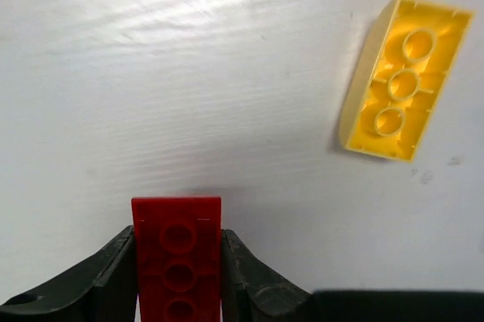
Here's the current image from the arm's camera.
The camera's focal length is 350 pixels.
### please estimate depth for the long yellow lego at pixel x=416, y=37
14.0 cm

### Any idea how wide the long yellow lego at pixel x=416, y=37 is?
3.4 cm

